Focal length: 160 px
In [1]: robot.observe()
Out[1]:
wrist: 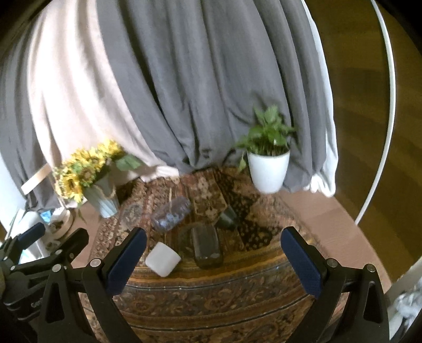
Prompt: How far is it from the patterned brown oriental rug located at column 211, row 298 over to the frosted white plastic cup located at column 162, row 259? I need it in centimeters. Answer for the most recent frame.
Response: About 13.5 centimetres.

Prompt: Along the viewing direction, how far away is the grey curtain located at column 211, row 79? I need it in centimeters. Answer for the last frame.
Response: Somewhere near 39.9 centimetres.

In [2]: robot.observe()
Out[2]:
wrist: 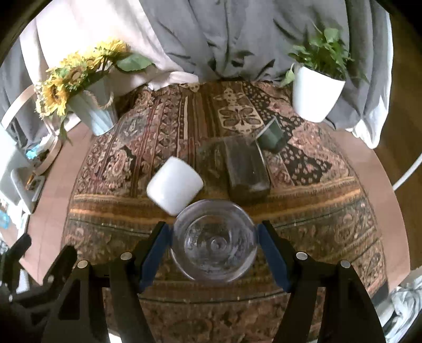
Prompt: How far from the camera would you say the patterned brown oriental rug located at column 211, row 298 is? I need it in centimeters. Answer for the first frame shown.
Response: Approximately 27.8 centimetres.

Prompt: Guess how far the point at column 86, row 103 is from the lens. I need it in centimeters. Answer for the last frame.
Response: Close to 28.5 centimetres.

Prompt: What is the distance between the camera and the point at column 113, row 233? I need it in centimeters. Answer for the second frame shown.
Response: I'd say 23.3 centimetres.

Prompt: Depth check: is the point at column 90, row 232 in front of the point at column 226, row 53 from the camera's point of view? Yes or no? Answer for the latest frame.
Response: yes

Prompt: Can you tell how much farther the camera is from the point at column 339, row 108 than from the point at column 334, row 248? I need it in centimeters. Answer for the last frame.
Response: About 12.6 centimetres further away.

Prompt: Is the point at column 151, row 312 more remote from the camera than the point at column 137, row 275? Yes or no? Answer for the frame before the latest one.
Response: no

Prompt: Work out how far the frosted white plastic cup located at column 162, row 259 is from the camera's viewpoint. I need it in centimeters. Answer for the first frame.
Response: I'd say 31.7 centimetres.

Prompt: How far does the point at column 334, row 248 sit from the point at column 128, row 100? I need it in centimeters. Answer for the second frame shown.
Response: It comes to 67.1 centimetres.

